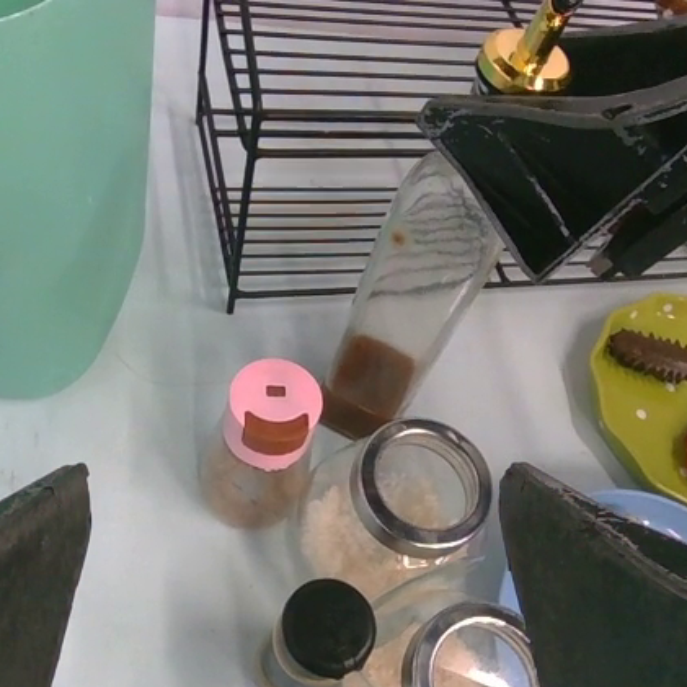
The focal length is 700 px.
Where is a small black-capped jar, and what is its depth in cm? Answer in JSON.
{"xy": [319, 645], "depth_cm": 29.1}
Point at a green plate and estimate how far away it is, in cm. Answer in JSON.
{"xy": [650, 408], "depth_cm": 50.6}
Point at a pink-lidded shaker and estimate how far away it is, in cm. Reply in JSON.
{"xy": [255, 460], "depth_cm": 35.4}
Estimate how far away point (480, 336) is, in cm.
52.3
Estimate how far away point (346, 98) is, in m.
0.631
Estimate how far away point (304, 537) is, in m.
0.381
